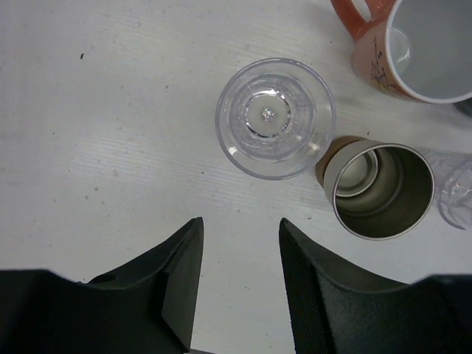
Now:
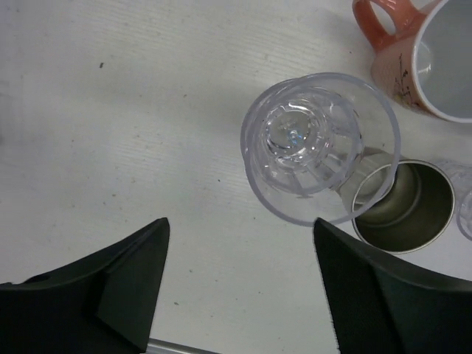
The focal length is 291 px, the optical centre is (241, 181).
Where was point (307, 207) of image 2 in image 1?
[291, 198]
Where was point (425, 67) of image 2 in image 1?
[404, 54]
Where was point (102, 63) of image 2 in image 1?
[82, 54]
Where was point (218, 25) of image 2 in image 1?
[199, 15]
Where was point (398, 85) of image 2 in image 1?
[374, 68]
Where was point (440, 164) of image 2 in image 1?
[422, 154]
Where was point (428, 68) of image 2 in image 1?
[407, 55]
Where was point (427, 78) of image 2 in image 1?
[407, 65]
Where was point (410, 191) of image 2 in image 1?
[392, 179]
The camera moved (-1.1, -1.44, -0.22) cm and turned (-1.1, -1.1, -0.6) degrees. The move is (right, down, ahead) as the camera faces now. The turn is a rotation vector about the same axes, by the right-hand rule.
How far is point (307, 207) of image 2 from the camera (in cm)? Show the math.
Match in image 1: (291, 198)
Lens distortion: small
Without the rotation = (291, 198) rotated by (1.1, 1.1, 0.6) degrees = (297, 193)
Parallax in y = 193 - 207 = -14 px
Pixels from centre = 193 - 181 = 12 px
Depth = (focal length * move down - pixels from centre * move ahead) / parallax = (291 * (-1.44) - 12 * (-0.22)) / (-14) = (-419.04 - (-2.64)) / (-14) = -416.4 / (-14) = 29.7 cm
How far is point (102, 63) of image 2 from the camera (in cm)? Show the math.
Match in image 1: (82, 54)
Lens distortion: small
Without the rotation = (82, 54) rotated by (1.1, 1.1, 0.6) degrees = (89, 47)
Parallax in y = 47 - 63 = -16 px
Pixels from centre = 47 - 181 = -134 px
Depth = (focal length * move down - pixels from centre * move ahead) / parallax = (291 * (-1.44) - (-134) * (-0.22)) / (-16) = (-419.04 - 29.48) / (-16) = -448.52 / (-16) = 28.0 cm
